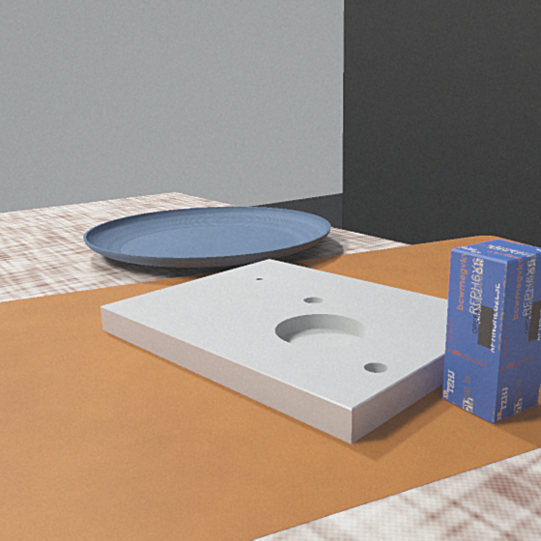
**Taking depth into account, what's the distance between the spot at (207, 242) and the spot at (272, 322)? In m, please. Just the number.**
0.231

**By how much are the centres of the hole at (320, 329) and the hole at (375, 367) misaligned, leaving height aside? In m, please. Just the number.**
0.047

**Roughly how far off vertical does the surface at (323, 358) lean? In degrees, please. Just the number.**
90

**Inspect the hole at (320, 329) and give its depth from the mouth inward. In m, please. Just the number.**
0.008

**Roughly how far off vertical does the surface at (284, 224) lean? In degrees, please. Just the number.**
71

